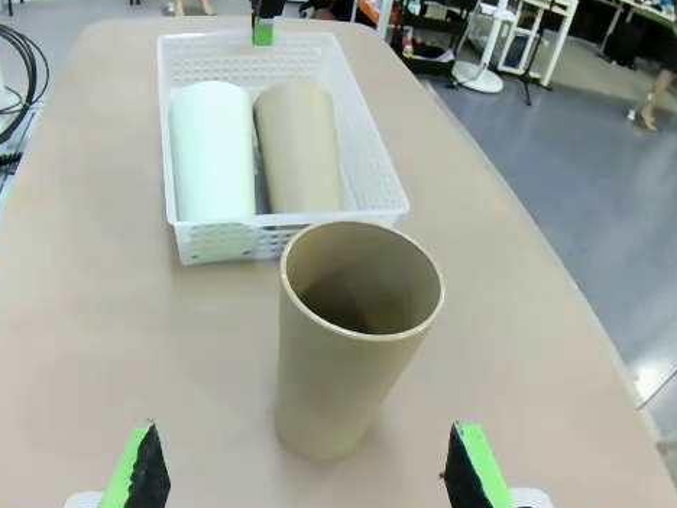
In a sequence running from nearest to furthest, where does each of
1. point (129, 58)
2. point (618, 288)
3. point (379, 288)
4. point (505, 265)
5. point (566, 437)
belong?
point (379, 288) → point (566, 437) → point (505, 265) → point (129, 58) → point (618, 288)

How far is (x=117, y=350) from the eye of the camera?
0.39 meters

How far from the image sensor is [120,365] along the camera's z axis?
376mm

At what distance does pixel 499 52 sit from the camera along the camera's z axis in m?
3.26

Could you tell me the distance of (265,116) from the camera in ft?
1.66

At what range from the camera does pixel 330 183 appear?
1.571 feet

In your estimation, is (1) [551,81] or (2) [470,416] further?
(1) [551,81]

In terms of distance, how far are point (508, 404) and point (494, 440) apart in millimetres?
41

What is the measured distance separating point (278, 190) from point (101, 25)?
2.266 ft

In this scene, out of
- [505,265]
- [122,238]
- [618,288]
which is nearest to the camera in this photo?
[122,238]

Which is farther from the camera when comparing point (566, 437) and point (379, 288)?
point (566, 437)

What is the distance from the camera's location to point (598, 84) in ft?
12.37

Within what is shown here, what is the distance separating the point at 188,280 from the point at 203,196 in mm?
77

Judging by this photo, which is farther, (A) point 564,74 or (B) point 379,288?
(A) point 564,74

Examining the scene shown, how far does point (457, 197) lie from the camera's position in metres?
0.62

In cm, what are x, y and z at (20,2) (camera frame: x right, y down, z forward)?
(-244.9, -203.3, 325.8)

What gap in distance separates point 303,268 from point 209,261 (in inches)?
7.69

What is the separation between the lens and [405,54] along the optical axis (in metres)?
2.94

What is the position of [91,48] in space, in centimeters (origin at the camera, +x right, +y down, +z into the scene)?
(-42.5, -36.6, 80.0)

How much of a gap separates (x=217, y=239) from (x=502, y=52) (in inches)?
131.08

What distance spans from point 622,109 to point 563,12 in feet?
3.19

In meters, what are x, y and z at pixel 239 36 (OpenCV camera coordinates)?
(-0.112, -0.253, 0.567)

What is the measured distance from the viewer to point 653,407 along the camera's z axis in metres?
1.55
